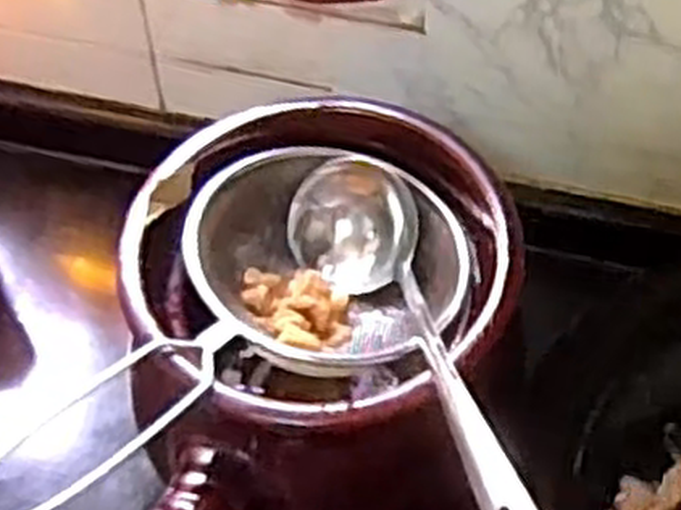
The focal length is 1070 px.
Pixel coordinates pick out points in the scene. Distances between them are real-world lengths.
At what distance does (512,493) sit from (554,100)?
1.184ft

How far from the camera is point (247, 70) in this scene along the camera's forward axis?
74.9cm

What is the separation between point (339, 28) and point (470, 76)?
0.295 ft

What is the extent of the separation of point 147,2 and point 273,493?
35.1 cm

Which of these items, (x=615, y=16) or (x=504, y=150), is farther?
(x=504, y=150)

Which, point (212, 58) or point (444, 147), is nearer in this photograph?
point (444, 147)

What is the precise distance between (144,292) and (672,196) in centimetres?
39.0

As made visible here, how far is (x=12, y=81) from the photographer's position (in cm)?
78.5

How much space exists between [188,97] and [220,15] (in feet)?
0.316

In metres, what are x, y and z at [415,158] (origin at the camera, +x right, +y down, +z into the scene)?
(0.040, -0.051, 0.568)

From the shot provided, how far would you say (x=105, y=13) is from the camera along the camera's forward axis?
727 mm

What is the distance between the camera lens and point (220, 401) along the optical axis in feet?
1.546

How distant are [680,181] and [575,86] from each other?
0.373 ft

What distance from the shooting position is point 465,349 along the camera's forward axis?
0.487 meters

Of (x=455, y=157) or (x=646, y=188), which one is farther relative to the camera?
(x=646, y=188)

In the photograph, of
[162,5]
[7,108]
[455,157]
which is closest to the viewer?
[455,157]

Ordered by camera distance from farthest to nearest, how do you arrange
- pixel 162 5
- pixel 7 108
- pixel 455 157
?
1. pixel 7 108
2. pixel 162 5
3. pixel 455 157

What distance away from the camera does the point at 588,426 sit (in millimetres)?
595

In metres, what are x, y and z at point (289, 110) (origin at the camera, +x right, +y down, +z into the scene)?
(-0.027, -0.076, 0.565)

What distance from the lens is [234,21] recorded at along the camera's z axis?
2.314 ft

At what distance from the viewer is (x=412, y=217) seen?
22.33 inches

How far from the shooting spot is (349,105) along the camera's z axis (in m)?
0.565

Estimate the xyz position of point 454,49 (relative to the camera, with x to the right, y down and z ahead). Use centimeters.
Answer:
(7.2, -13.1, 66.7)
